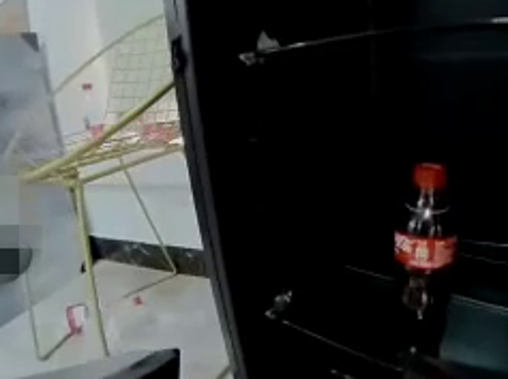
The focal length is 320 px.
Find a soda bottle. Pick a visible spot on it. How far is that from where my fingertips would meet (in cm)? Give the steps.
Where the fingertips would meet: at (267, 352), depth: about 10.7 cm
Soda bottle: at (427, 245), depth: about 27.4 cm
Forward = object depth - fingertip depth = 27.4 - 10.7 = 16.7 cm
Right of the fingertips: about 13.2 cm
Down from the fingertips: about -1.2 cm
Total distance = sqrt(forward^2 + right^2 + down^2) = sqrt(16.7^2 + 13.2^2 + (-1.2)^2) = 21.3 cm
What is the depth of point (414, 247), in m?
0.281
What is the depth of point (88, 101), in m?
1.000
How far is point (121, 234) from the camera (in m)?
1.028
